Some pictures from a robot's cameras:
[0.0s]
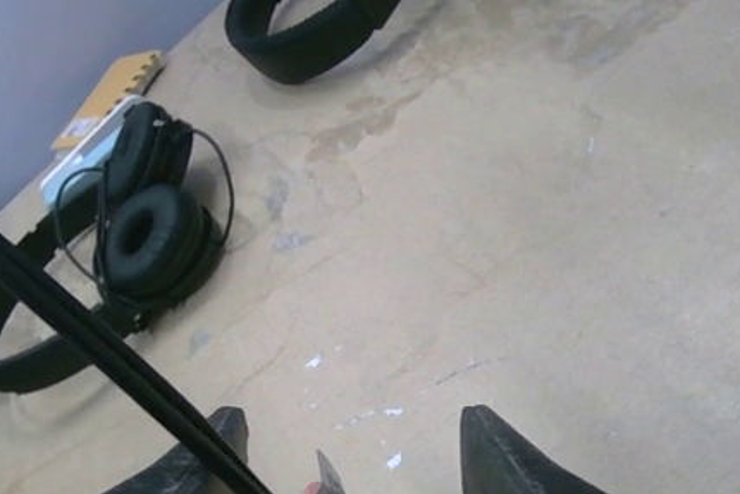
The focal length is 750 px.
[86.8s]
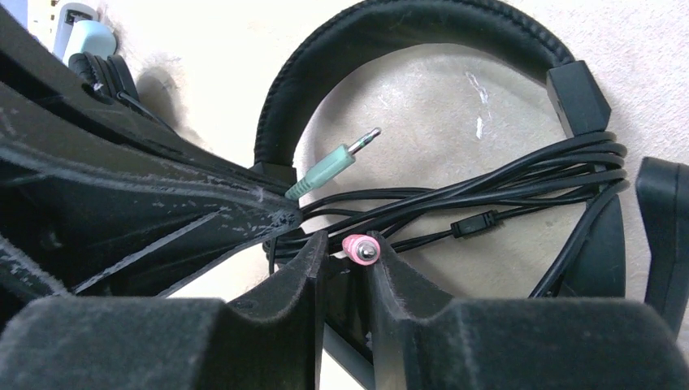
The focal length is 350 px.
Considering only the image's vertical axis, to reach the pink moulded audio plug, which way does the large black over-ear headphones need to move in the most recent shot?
down

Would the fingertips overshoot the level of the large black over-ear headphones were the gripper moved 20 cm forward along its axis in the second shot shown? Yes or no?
yes

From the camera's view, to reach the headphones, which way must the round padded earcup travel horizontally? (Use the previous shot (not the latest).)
right

